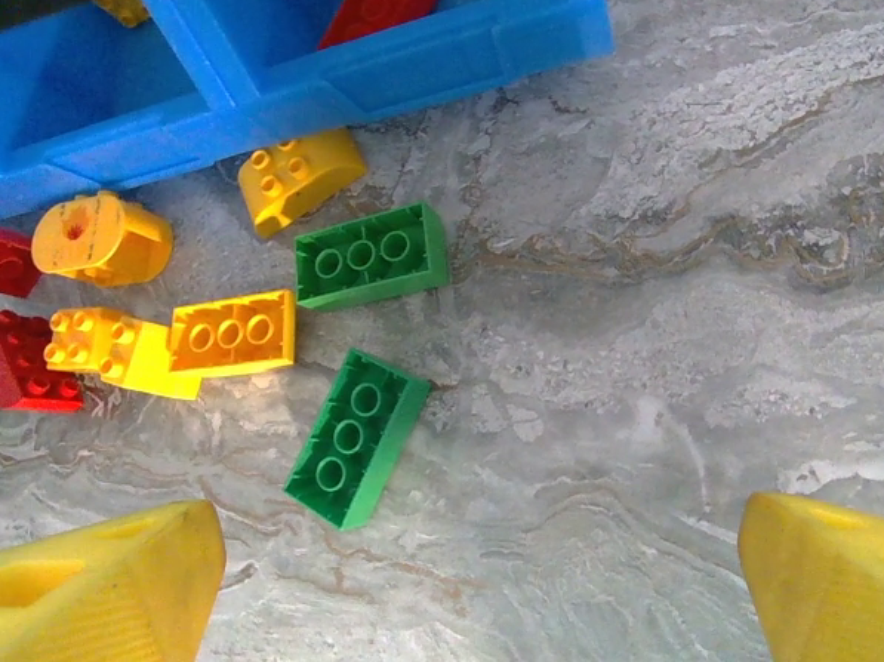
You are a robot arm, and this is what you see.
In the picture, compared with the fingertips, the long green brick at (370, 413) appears higher.
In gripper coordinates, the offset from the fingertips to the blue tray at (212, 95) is 11.0 centimeters left, 5.0 centimeters up and 18.4 centimeters forward.
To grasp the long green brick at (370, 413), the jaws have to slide left.
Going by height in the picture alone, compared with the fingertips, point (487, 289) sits higher.
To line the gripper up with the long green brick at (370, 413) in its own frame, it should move 4.2 centimeters left and 6.2 centimeters down.
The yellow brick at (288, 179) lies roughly 21.9 centimeters from the fingertips.
